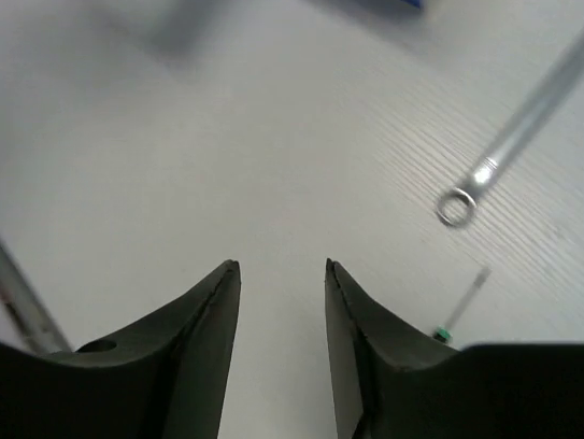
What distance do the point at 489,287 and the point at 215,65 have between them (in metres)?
0.283

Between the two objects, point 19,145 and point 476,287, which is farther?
point 19,145

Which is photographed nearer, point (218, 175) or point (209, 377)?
point (209, 377)

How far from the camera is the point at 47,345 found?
0.397m

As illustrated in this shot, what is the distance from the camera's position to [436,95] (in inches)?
11.58

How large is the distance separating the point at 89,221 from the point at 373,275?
0.273 m

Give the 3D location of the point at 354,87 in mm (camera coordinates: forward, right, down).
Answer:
(318, 47, -100)

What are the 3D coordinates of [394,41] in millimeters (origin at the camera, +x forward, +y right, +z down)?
(312, 76, -132)

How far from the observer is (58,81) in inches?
17.47

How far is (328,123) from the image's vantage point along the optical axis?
1.056 feet

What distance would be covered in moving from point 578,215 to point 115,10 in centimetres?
44.6

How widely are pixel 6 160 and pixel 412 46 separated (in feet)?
1.407

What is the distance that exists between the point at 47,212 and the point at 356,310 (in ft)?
1.367

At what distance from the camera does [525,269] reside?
258mm

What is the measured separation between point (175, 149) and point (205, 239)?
88 millimetres

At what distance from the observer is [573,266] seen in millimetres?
248

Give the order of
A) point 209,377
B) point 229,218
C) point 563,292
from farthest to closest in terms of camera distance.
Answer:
point 229,218
point 563,292
point 209,377

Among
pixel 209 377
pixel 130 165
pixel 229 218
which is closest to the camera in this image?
pixel 209 377

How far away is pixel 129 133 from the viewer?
39.6 cm

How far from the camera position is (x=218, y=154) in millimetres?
355

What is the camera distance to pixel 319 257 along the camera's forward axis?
0.309 m

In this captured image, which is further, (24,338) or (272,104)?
(24,338)

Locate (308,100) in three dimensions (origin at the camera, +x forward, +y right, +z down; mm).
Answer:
(331, 13, -93)
